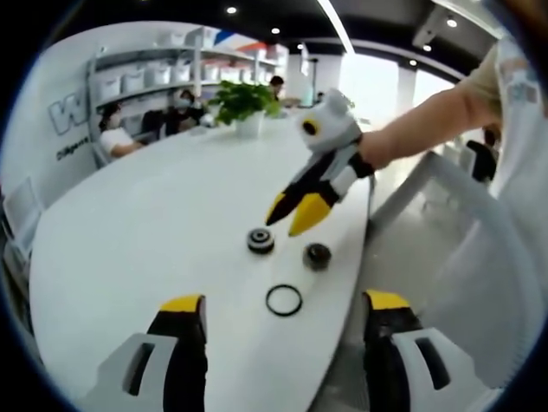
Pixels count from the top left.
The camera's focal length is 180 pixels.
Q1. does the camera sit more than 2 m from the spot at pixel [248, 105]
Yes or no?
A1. No

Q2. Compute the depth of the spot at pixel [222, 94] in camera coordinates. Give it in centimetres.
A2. 75.6 cm

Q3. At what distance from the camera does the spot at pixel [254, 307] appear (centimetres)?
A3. 19.8 cm

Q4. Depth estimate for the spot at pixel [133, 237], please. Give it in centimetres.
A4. 28.3 cm

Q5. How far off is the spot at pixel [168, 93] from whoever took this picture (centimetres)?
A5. 196.6 cm

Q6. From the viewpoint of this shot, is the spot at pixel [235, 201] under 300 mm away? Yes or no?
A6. No

